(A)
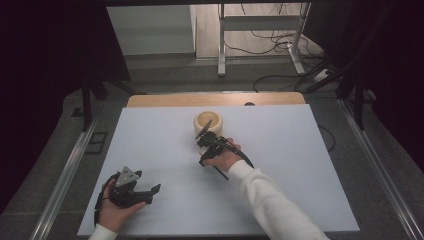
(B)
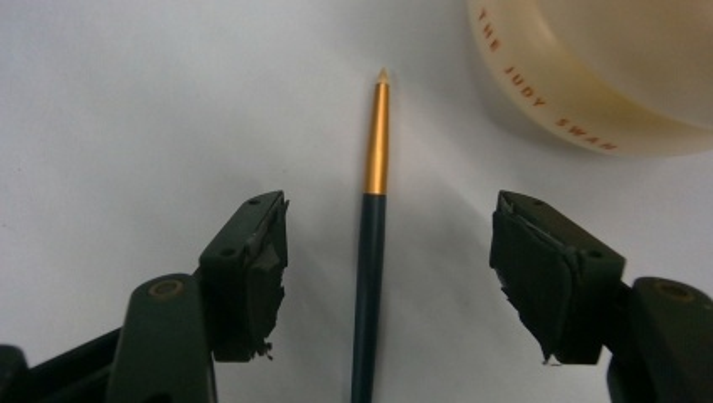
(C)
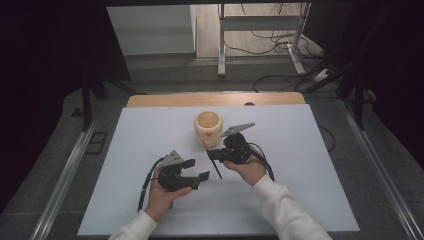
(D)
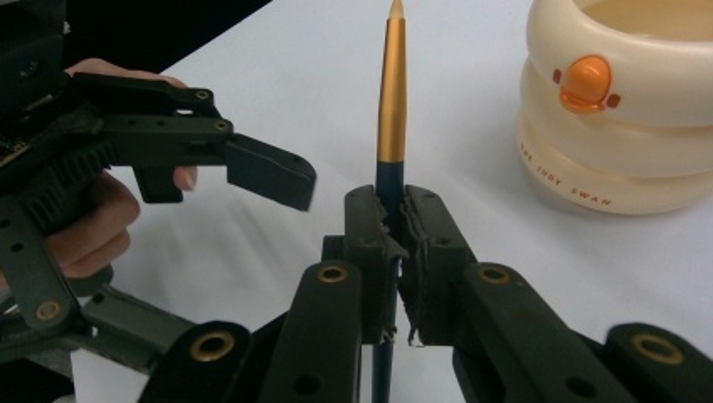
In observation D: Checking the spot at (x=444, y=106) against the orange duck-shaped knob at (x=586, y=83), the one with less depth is the orange duck-shaped knob at (x=586, y=83).
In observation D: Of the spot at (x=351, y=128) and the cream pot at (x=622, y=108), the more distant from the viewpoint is the spot at (x=351, y=128).
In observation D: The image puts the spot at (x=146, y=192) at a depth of 17cm.
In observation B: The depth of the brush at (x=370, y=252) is 12cm.
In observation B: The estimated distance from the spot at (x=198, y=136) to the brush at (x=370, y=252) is 7cm.
